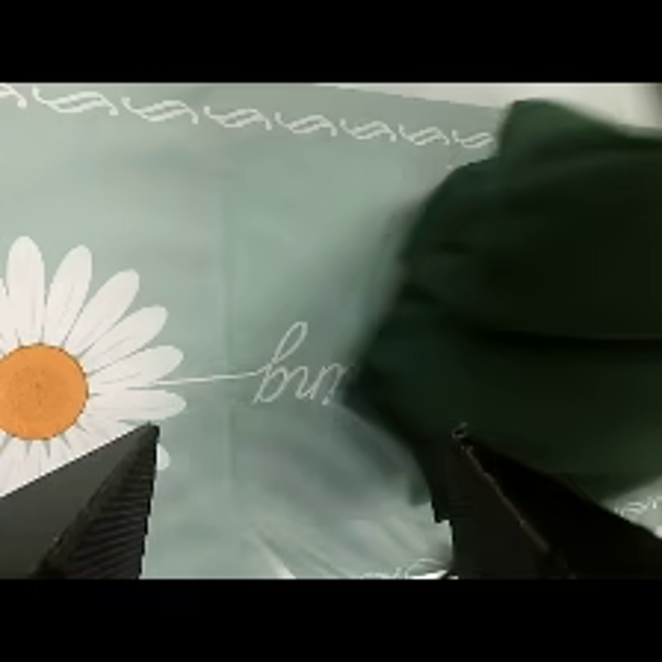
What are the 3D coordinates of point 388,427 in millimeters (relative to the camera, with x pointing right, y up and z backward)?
(41, -43, -363)

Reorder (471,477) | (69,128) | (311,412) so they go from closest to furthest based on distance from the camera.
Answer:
(471,477) → (69,128) → (311,412)

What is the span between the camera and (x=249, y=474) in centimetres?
32.5

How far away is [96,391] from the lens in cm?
28.8

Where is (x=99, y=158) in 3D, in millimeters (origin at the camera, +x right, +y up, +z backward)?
(-84, 74, -284)

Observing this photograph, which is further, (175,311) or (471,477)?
(175,311)

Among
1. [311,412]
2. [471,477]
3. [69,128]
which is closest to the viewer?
[471,477]

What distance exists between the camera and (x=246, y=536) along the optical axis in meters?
0.33

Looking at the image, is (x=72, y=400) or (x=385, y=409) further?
(x=385, y=409)

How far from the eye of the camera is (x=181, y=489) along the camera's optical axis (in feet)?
1.01

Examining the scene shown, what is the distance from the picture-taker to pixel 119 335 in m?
0.29

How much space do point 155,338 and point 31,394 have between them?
0.05 metres

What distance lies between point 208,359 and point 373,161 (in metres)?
0.13

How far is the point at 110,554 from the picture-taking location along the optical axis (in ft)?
0.31

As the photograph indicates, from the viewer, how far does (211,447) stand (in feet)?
1.03

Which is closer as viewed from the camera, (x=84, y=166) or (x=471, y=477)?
(x=471, y=477)

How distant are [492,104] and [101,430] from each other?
10.40 inches

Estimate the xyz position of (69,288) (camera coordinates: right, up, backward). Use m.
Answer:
(-0.095, 0.022, -0.281)

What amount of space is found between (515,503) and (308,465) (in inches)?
10.06

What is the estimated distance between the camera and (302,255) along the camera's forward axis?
332 millimetres

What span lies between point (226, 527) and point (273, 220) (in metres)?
0.14

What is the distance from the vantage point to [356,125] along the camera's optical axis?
34.3cm

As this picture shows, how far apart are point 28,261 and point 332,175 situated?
0.14 meters
